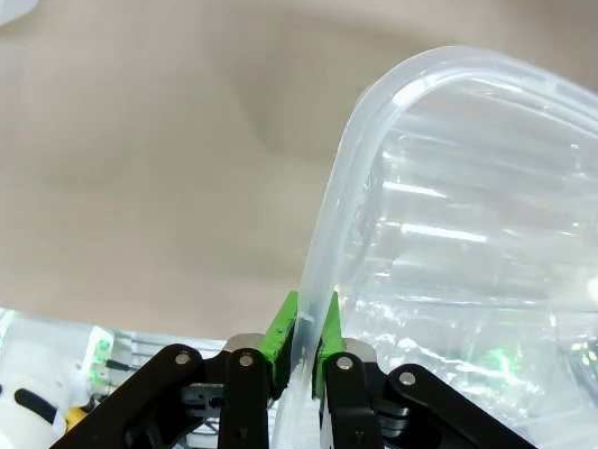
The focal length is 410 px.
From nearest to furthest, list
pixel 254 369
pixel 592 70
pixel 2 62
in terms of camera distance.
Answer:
pixel 254 369
pixel 2 62
pixel 592 70

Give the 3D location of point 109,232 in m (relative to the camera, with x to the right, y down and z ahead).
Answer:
(-0.161, 0.008, 0.320)

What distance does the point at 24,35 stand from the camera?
22.8 cm

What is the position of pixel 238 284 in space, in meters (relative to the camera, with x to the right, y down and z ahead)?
(-0.055, 0.055, 0.366)

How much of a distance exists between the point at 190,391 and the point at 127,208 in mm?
245

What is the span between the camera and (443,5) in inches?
10.48

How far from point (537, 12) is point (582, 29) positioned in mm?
64

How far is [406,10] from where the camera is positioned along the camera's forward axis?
0.872ft

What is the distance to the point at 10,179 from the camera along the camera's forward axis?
28.1 centimetres

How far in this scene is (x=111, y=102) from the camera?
0.880 feet

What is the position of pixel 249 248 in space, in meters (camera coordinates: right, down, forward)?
(-0.042, 0.021, 0.349)

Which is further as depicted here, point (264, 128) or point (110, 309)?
point (110, 309)

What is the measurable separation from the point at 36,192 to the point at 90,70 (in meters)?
0.116

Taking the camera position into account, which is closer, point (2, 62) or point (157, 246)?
point (2, 62)

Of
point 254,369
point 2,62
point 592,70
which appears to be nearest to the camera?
point 254,369

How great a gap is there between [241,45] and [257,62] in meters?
0.017

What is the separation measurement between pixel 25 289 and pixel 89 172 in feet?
0.509

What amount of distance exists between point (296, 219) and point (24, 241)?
0.819 ft

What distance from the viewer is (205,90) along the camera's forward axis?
0.905ft

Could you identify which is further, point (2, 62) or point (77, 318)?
point (77, 318)

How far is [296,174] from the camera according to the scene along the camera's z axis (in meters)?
0.320

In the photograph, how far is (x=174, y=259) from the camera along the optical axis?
34.3 centimetres

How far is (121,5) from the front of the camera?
0.234 meters
